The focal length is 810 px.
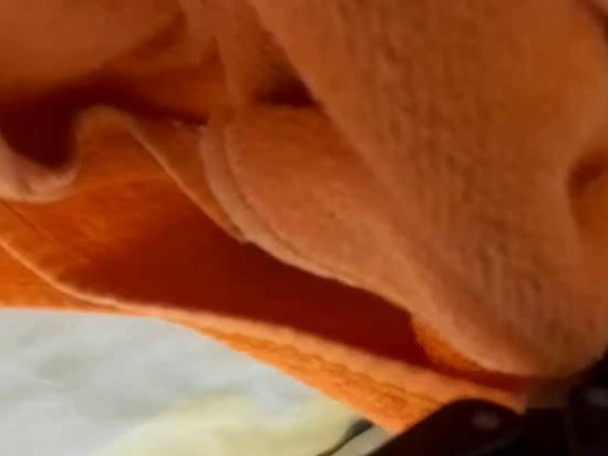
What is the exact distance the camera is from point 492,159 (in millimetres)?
110

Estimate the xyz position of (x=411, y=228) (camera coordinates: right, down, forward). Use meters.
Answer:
(0.016, 0.000, 0.119)

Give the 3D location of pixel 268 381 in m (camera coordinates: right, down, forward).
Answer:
(-0.018, 0.083, 0.448)

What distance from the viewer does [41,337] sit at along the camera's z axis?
34.5cm

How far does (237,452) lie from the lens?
47.2 cm

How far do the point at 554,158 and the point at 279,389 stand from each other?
0.364 m

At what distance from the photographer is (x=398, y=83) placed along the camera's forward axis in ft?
0.354

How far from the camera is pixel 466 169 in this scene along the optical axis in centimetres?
11.1

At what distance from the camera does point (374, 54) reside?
10.7 cm

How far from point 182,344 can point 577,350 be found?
0.288 m

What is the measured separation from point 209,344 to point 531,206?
1.008 ft

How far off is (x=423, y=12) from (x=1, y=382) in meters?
0.290

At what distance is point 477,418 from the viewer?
114 millimetres

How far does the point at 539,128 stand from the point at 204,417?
35.5 centimetres

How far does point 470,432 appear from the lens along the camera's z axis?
112mm

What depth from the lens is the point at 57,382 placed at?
36.3 cm

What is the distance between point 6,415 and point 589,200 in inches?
11.79

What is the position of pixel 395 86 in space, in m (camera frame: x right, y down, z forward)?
(0.012, -0.019, 0.108)
